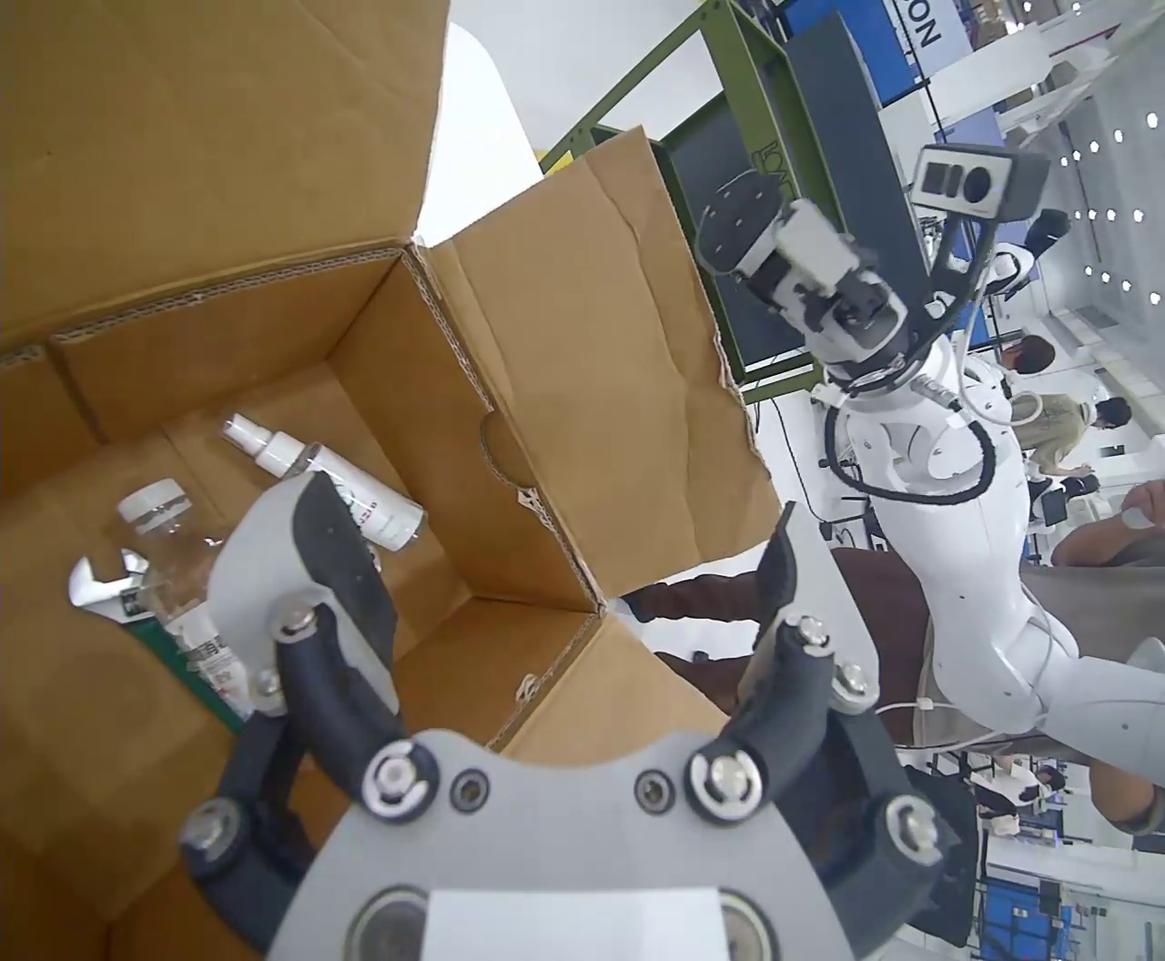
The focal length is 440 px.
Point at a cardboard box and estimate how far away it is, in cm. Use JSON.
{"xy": [216, 171], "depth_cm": 13.1}
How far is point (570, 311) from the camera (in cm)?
22.7
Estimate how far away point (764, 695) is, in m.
0.07
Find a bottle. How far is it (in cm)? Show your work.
Position in the image: (386, 515)
Edges: (228, 419), (415, 536)
Size in pixels = √((415 - 228)² + (536 - 419)²) = 221 px
Real size ≈ 14.1 cm
Distance = focal length × real size / size in pixels = 440 × 14.1 / 221 = 28.1 cm
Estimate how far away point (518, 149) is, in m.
0.51
